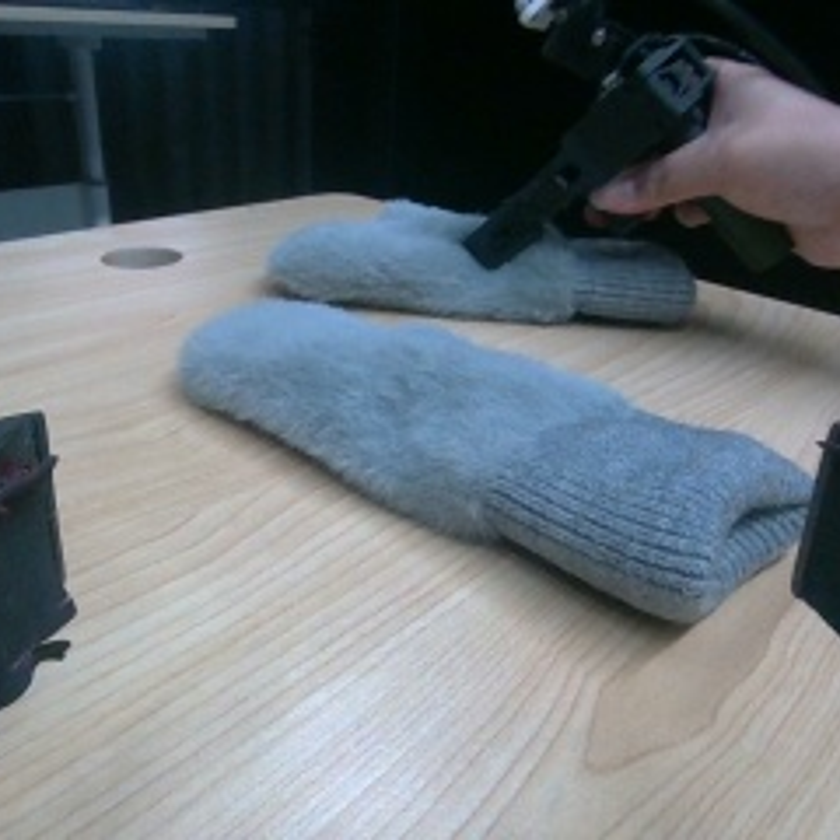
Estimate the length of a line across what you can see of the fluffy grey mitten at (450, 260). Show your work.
Real span ≈ 21.7 cm
Edge pixels: (283, 242), (693, 287)
Span in the image = √((693 - 283)² + (287 - 242)²) = 412 px
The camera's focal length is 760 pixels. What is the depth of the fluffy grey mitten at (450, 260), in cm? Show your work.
Distance = focal length · real span / span in the image = 760 · 21.7 / 412 = 40.0 cm
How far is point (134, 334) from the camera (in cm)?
36.2
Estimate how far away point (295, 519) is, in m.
0.231
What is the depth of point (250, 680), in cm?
17.4
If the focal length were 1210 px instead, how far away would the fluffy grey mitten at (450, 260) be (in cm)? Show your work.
Distance = focal length · real span / span in the image = 1210 · 21.7 / 412 = 63.7 cm
